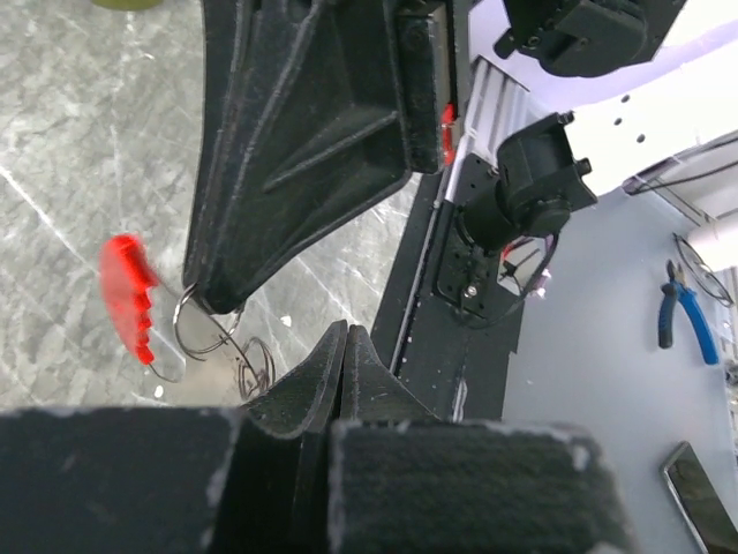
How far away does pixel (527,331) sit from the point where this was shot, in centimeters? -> Approximately 48.4 centimeters.
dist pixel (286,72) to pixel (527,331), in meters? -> Approximately 0.436 meters.
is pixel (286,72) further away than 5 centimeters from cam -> Yes.
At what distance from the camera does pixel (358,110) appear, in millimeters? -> Approximately 137 millimeters.
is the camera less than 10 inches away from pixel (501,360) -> No.
